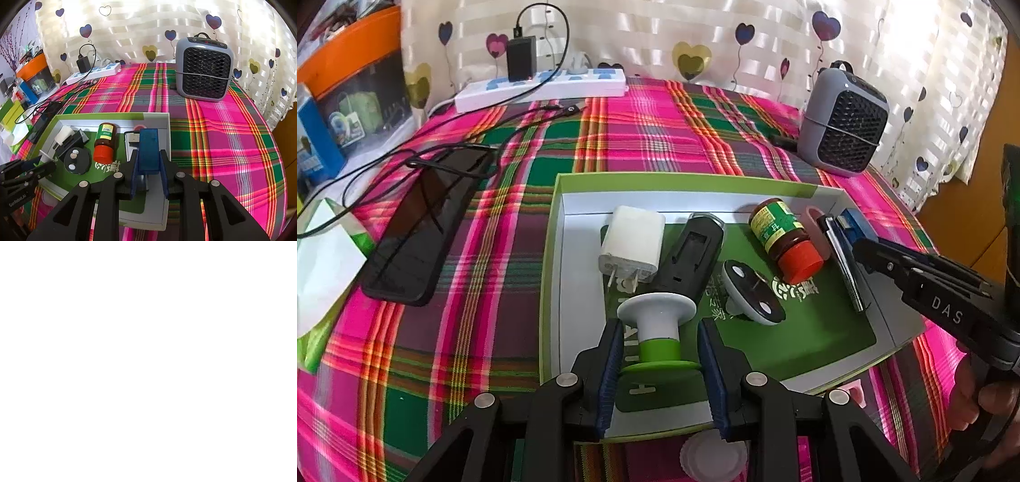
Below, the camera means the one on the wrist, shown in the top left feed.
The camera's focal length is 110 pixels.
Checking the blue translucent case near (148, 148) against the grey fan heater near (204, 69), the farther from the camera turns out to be the grey fan heater.
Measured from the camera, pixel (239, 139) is six inches away.
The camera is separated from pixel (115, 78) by fourteen inches.
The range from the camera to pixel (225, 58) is six inches.
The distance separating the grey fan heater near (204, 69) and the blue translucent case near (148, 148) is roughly seven inches.
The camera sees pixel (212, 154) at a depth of six inches.
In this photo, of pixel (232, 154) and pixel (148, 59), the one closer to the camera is pixel (232, 154).
